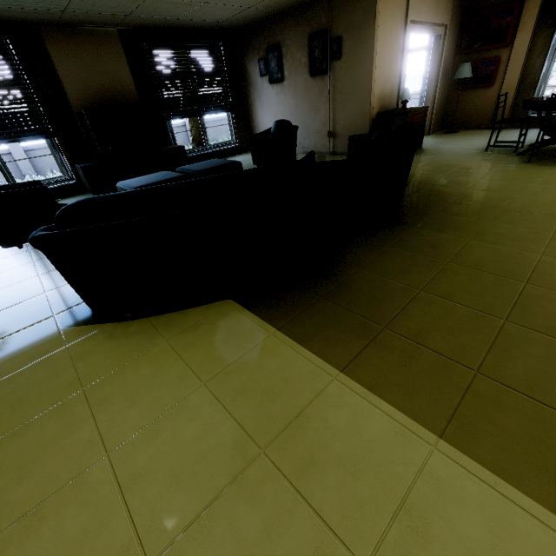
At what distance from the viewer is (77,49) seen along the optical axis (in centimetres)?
522

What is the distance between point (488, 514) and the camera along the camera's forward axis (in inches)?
37.2

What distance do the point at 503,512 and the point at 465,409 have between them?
374 millimetres

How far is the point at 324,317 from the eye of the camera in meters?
1.87

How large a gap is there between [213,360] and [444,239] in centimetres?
231

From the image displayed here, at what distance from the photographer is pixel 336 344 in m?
1.65

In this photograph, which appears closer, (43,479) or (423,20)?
(43,479)

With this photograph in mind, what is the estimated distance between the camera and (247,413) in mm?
1346

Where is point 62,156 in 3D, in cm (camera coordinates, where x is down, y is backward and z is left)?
(-246, -564, 438)

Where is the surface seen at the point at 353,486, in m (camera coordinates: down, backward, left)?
(0.79, -1.05, -0.28)

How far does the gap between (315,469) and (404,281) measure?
148 centimetres

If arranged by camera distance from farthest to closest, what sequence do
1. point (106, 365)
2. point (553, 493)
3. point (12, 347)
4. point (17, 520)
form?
point (12, 347)
point (106, 365)
point (17, 520)
point (553, 493)

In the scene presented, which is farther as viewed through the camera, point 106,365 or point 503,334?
point 106,365

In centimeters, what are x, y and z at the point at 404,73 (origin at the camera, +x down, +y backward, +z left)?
(-437, -594, -270)

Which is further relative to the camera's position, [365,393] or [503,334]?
[503,334]

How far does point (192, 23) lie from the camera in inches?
233

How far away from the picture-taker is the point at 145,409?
4.68 feet

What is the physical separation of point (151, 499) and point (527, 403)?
165cm

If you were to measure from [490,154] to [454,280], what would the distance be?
15.0 feet

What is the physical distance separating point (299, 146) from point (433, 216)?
5189 mm

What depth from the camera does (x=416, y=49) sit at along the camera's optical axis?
25.4ft

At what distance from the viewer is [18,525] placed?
3.50 feet

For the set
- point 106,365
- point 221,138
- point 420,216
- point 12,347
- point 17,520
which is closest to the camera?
point 17,520
